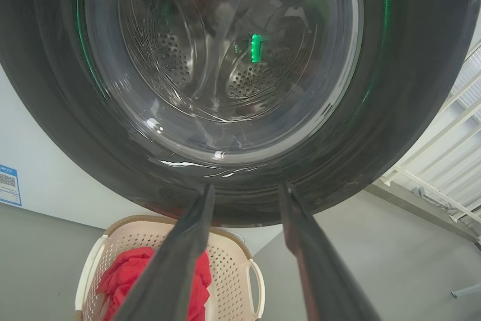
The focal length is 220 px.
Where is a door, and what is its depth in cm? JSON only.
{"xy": [363, 144], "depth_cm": 28.5}
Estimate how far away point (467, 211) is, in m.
1.759
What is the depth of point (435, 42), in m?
0.209
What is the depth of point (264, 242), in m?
0.522
